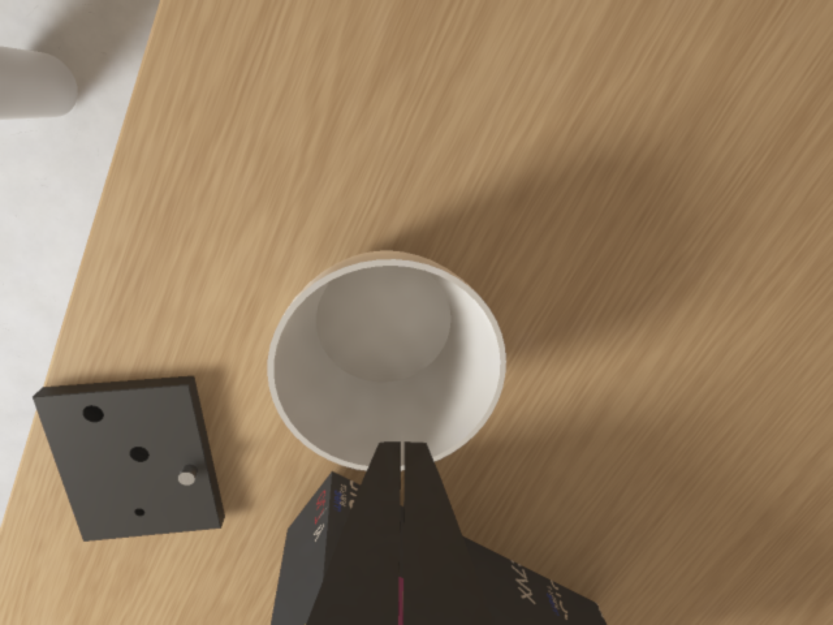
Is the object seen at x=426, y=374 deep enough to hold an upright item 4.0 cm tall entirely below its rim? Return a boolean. true
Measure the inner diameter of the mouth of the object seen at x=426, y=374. around 10.2 cm
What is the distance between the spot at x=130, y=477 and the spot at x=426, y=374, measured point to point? around 18.2 cm
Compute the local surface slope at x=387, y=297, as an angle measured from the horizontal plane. around 0°
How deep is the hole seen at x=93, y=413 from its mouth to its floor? around 1.0 cm
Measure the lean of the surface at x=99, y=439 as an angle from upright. around 90°
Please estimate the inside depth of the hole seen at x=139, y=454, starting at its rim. around 0.8 cm
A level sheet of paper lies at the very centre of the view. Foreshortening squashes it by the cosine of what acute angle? around 22°
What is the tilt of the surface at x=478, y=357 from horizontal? around 78°
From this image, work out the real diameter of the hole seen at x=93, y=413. around 1.1 cm
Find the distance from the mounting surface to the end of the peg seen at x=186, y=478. around 0.7 cm
